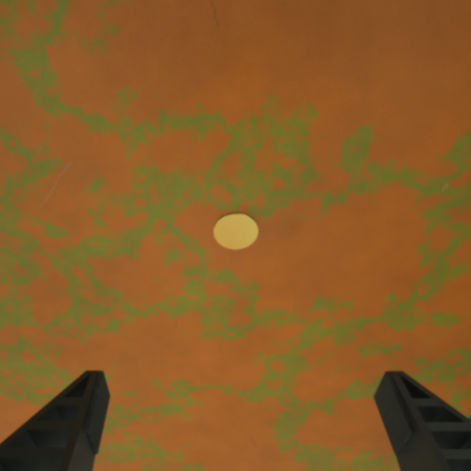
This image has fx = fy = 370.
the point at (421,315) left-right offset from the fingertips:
13.2 centimetres right
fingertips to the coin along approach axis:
10.5 centimetres
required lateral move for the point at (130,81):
left
